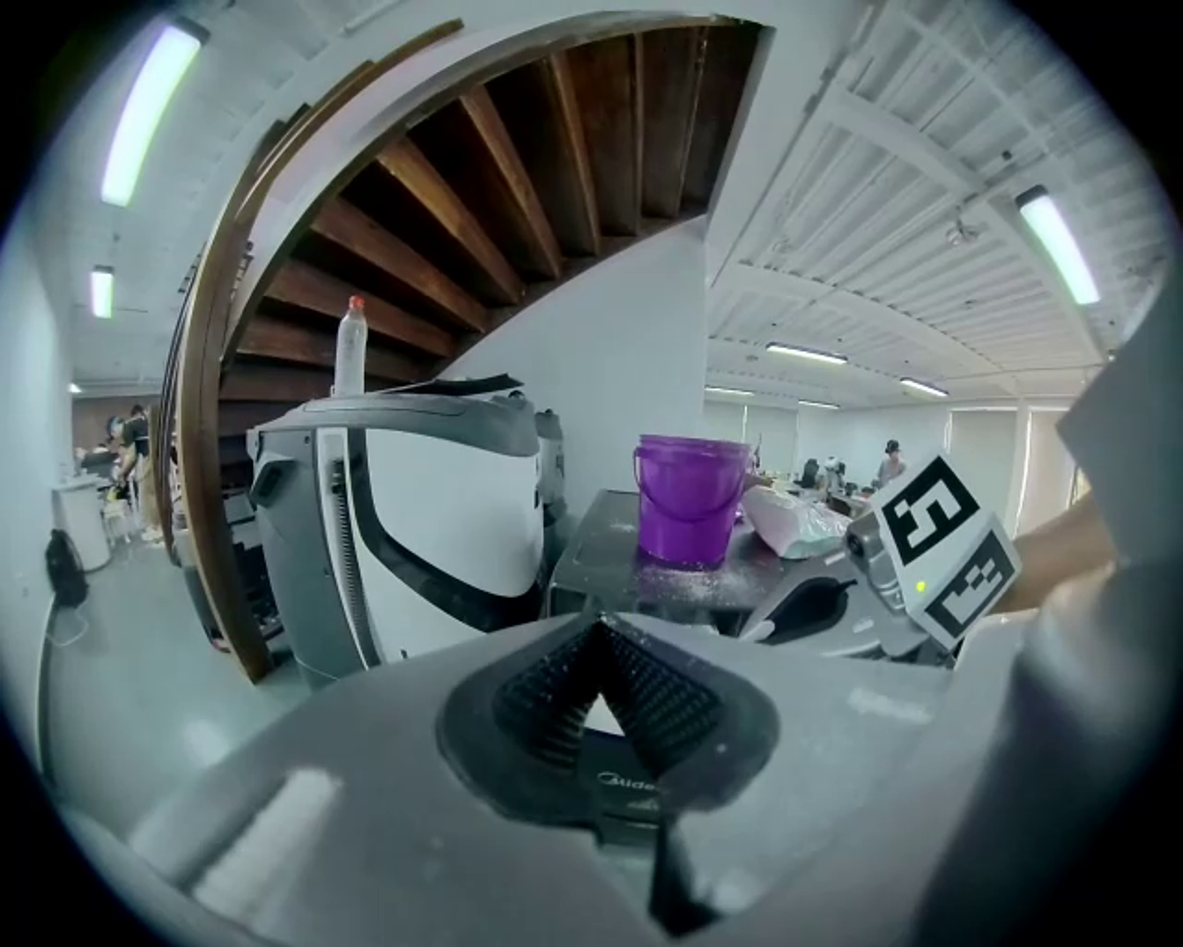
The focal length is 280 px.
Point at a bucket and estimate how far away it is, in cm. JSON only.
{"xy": [692, 496], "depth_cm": 33.8}
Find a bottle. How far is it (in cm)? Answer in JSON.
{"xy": [350, 344], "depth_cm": 45.8}
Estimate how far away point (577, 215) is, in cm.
104.4
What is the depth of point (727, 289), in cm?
203.5
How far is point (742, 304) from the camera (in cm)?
246.0
